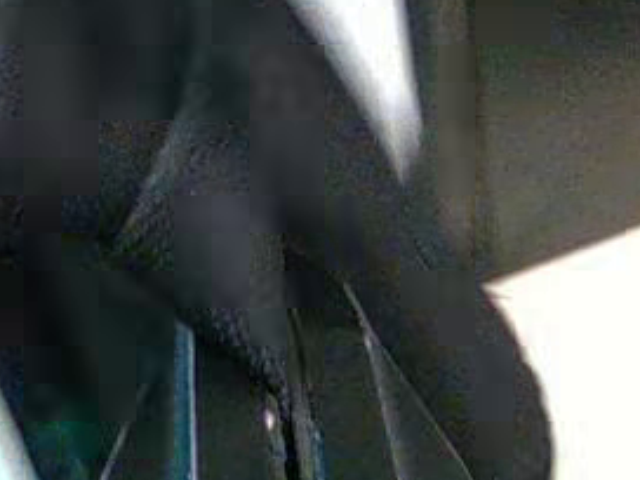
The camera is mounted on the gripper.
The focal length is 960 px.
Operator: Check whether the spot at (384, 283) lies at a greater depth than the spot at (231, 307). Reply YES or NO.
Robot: YES
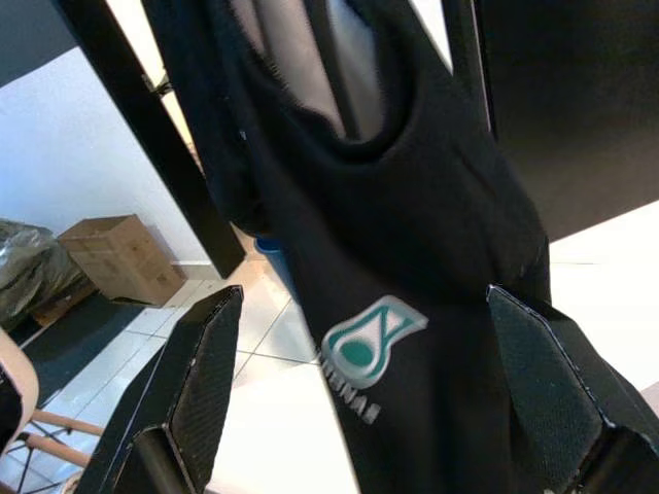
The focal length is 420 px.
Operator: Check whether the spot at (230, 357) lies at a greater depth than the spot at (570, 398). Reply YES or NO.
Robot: YES
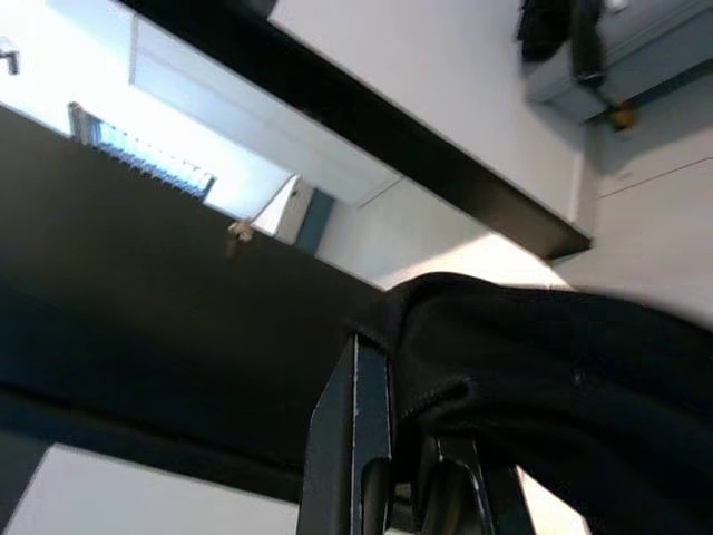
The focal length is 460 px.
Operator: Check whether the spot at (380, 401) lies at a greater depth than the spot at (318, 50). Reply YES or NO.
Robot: NO
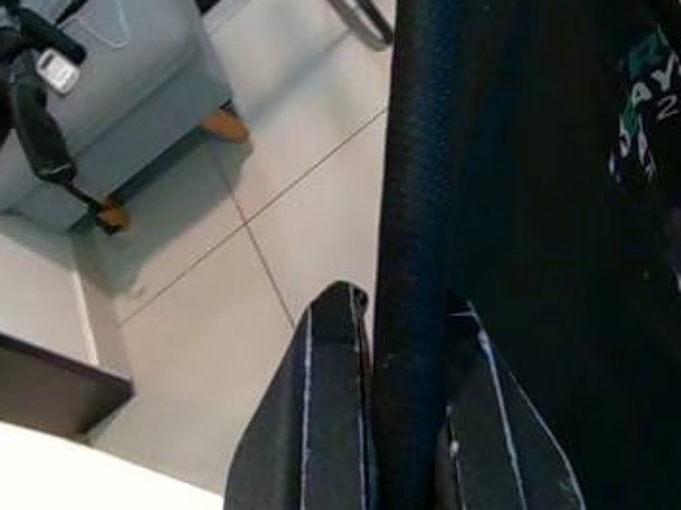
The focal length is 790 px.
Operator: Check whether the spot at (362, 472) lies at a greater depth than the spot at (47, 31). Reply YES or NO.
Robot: NO
